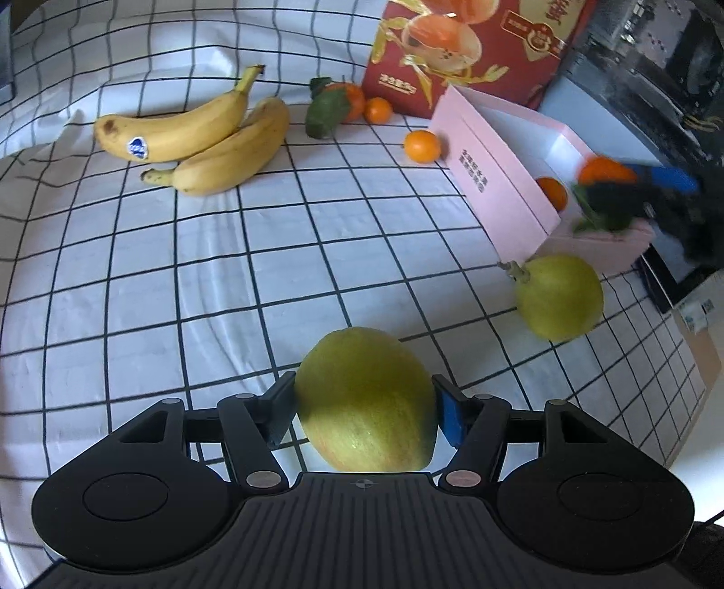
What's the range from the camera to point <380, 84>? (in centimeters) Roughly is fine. Along the camera's viewing axis, point <380, 84> is 33 cm out.
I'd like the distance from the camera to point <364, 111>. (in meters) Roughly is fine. Point <364, 111> is at a depth of 0.31 m.
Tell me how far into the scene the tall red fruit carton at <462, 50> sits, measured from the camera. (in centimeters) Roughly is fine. The tall red fruit carton at <462, 50> has a depth from the camera of 28 cm.
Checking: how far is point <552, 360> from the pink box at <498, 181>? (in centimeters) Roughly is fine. In the real scene, point <552, 360> and the pink box at <498, 181> are separated by 14 cm, point to point.
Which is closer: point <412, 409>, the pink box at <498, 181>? Checking point <412, 409> against the pink box at <498, 181>, the one with less depth is point <412, 409>.
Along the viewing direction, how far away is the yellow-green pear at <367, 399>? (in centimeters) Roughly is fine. In camera coordinates, the yellow-green pear at <367, 399> has a depth of 11 cm.
